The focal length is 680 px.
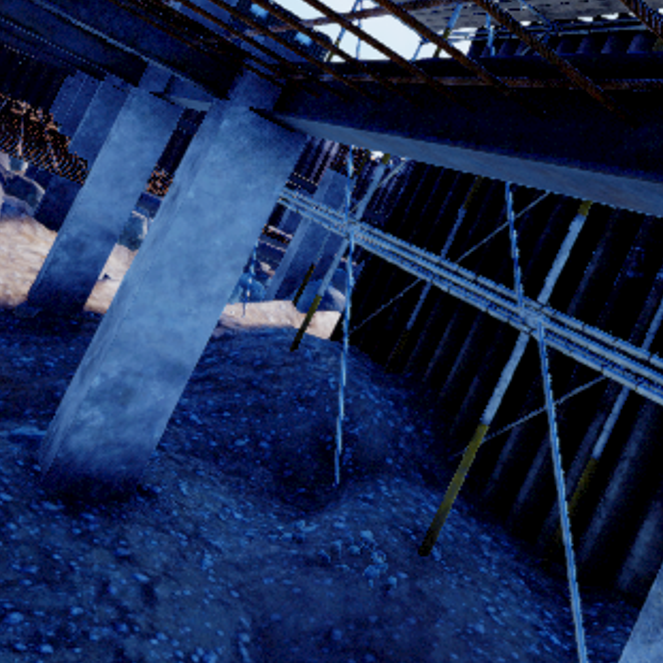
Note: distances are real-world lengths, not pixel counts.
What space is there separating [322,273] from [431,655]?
76.4 ft

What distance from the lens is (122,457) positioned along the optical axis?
553 cm

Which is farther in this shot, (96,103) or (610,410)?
(96,103)

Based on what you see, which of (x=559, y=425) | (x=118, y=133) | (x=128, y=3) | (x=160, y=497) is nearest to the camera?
(x=128, y=3)

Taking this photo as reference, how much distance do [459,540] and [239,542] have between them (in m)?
2.07

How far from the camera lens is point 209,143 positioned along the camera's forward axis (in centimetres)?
501

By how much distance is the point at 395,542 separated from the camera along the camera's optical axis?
6.06m

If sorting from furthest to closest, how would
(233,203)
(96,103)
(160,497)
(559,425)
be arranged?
(96,103) > (559,425) > (160,497) > (233,203)

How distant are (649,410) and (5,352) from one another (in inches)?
281

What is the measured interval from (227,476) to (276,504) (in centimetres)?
62

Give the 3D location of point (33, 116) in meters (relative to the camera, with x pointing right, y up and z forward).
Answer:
(-7.96, 6.05, 20.10)

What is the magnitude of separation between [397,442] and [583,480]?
235cm

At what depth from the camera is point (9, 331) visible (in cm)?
945

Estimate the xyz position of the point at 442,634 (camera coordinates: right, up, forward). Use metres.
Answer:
(0.82, -2.08, 5.03)

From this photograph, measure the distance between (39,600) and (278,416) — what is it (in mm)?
4079

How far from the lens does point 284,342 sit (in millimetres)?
9692

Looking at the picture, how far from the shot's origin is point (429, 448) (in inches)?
329

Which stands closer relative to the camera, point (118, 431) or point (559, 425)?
point (118, 431)

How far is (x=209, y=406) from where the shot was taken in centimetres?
825

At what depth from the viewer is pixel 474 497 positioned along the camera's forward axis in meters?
7.84

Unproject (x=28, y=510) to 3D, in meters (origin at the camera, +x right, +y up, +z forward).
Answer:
(-1.86, -1.09, 5.07)

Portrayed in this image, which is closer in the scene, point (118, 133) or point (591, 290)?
point (591, 290)

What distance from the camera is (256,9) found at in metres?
37.1
